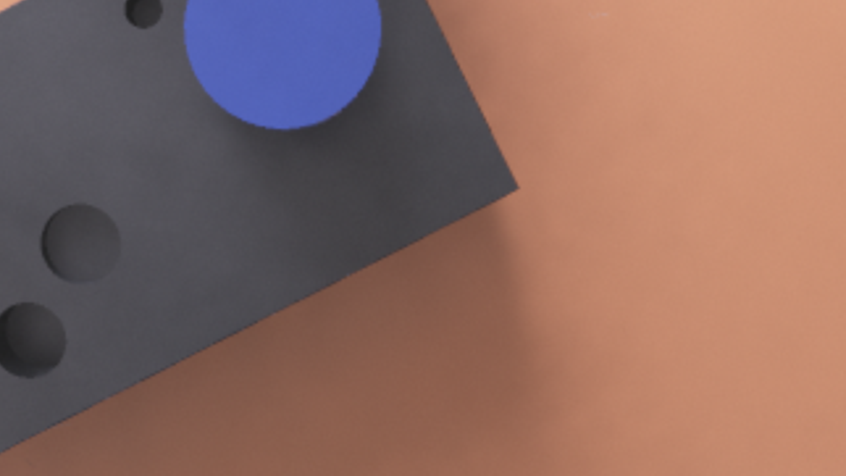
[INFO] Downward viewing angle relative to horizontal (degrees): 84 degrees
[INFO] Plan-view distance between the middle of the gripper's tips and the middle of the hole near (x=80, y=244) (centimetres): 8 cm
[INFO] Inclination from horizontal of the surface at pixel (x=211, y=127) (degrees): 0 degrees
